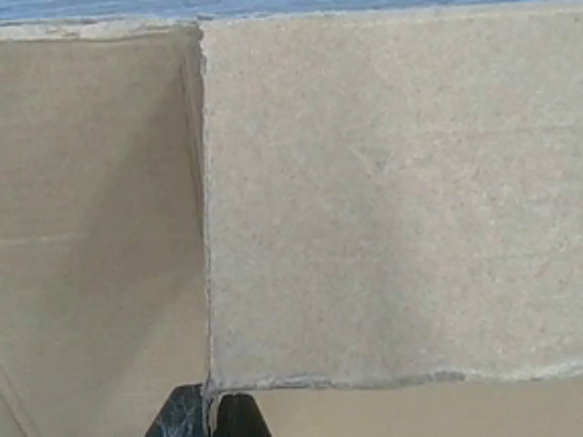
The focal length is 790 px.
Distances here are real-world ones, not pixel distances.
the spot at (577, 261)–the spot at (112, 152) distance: 81 millimeters
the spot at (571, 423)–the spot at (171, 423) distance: 181 millimeters
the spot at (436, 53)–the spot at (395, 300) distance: 42 millimeters
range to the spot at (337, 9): 317 millimeters
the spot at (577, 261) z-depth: 113 millimeters
